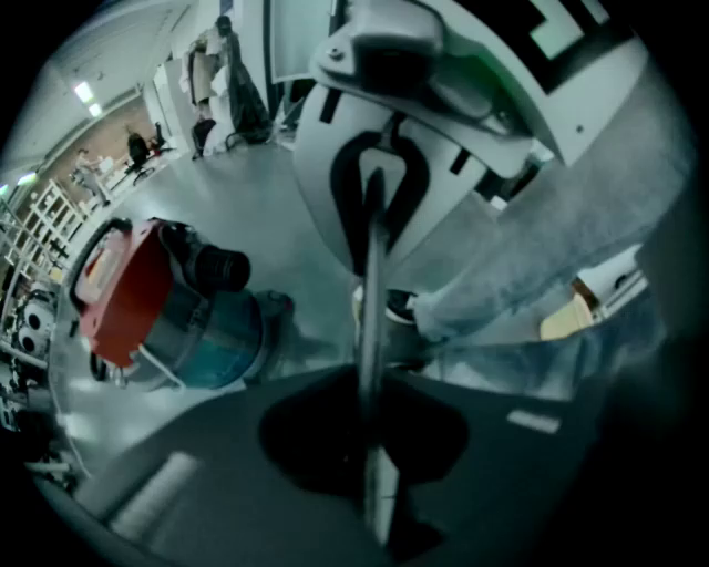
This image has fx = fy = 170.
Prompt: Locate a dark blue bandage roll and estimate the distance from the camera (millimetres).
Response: I don't see a dark blue bandage roll.

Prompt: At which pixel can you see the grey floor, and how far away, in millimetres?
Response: (266, 210), 717 millimeters

